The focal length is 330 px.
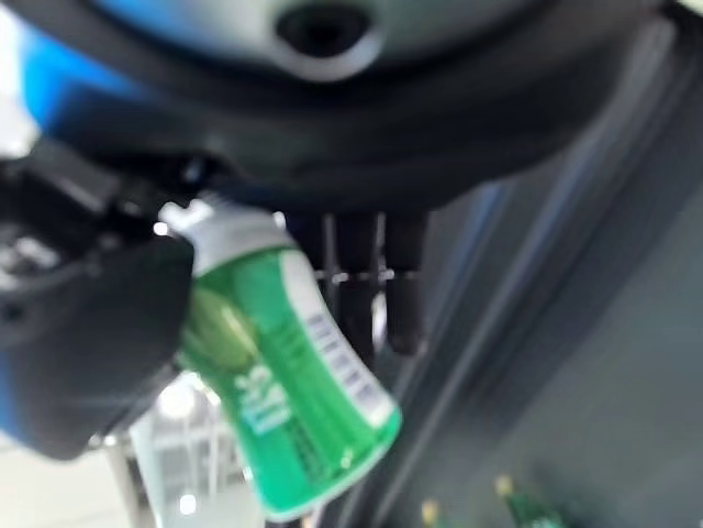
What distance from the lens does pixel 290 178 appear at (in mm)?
71

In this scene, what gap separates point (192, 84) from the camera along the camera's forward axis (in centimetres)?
4.8

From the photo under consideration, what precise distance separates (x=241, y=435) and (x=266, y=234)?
0.166 feet

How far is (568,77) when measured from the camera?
0.183 ft

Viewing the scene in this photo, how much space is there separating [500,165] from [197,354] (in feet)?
0.268

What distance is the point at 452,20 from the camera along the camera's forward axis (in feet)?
0.145

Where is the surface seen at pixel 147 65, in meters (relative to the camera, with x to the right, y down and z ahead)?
(-0.028, -0.029, 0.045)

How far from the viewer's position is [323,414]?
0.078 metres

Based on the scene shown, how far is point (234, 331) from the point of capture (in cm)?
8.2

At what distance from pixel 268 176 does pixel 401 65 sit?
0.107ft

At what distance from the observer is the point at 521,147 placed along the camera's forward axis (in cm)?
6.5

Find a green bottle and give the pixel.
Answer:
[279, 385]

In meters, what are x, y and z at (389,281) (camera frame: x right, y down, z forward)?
(0.015, 0.002, 0.122)

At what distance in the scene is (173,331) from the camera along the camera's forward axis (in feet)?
0.235

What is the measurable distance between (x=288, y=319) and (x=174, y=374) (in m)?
0.030

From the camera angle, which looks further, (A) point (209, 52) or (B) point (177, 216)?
(B) point (177, 216)

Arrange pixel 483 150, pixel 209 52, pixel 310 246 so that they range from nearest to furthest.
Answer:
pixel 209 52 → pixel 483 150 → pixel 310 246

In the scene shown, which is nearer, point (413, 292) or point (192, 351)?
point (192, 351)
